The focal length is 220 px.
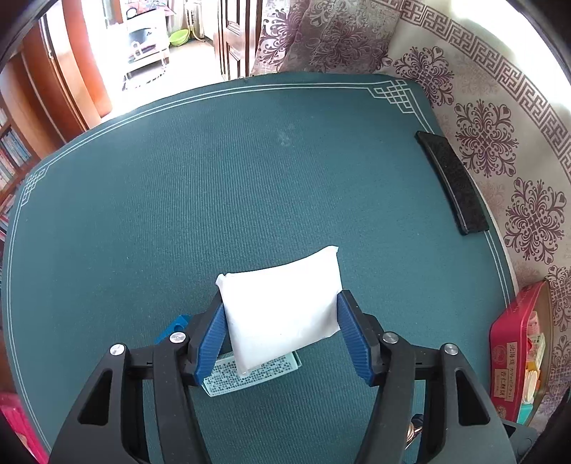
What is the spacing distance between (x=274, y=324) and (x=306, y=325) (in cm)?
1.7

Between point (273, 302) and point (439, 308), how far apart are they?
0.174 meters

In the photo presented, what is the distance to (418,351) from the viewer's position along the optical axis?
6.4cm

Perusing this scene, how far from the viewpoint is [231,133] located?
215 mm

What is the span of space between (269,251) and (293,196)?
0.183ft

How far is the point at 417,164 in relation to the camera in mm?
232

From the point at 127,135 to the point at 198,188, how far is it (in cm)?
15.1

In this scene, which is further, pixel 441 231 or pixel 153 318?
pixel 441 231

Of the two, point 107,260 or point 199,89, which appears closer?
point 107,260

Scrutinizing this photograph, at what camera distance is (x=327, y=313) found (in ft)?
0.366

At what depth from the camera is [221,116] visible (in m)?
0.225

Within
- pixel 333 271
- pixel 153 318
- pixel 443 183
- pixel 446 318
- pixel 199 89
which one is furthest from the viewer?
pixel 199 89

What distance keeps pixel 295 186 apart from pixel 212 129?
0.119m

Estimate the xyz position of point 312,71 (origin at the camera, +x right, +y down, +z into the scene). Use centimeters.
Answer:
(4.8, -26.3, 27.1)

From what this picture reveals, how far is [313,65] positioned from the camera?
254 millimetres

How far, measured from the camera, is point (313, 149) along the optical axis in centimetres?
21.7

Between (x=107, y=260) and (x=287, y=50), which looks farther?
(x=287, y=50)

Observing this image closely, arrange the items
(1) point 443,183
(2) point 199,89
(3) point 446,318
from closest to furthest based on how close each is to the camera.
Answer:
1. (3) point 446,318
2. (1) point 443,183
3. (2) point 199,89

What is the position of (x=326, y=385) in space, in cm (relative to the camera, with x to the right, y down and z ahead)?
(3.3, 11.2, 13.8)

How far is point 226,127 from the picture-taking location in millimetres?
218

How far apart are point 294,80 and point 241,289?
31.1cm

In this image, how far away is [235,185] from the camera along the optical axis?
192 mm

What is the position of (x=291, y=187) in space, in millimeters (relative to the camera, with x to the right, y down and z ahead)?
(9, -47, 197)
